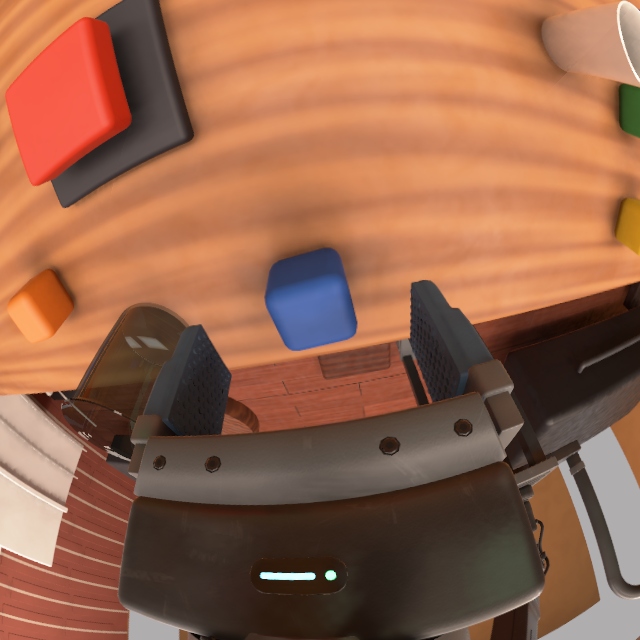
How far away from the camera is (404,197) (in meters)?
0.144

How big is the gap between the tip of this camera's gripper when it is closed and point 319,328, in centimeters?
1.4

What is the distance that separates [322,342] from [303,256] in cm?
4.8

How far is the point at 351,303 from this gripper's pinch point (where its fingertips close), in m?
0.028

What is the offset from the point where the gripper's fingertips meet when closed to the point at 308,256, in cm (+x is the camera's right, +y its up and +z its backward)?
(-0.2, 4.2, -2.1)

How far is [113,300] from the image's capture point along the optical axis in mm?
173

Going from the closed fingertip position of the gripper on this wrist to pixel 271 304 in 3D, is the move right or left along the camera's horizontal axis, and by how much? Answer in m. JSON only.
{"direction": "left", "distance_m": 0.019}

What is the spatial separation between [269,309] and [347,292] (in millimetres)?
39

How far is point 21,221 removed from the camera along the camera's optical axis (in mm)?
118

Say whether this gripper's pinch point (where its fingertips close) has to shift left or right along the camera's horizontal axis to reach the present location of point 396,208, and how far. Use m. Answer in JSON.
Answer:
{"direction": "right", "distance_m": 0.048}

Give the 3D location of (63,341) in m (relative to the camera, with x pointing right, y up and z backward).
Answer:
(-0.250, -0.021, -0.195)

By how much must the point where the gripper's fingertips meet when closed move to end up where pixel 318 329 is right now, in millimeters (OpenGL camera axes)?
(4, 2, -14)

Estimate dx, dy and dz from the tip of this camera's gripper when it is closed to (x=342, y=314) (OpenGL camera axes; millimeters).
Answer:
(16, 10, -9)

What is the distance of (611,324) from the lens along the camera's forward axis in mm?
1029

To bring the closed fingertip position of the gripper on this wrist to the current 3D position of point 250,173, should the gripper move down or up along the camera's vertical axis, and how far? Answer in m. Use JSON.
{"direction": "up", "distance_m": 0.083}

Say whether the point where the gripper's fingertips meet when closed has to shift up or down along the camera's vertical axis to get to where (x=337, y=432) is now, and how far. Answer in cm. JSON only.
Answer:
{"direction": "down", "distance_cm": 2.0}

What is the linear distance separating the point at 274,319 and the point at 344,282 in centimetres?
4.0

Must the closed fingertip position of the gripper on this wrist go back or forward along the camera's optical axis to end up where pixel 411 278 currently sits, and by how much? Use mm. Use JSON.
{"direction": "forward", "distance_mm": 48}

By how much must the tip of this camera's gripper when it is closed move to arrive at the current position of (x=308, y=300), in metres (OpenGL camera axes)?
(-0.001, 0.016, -0.002)

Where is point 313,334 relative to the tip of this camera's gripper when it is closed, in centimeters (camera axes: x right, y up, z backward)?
(0.1, -0.1, -1.6)
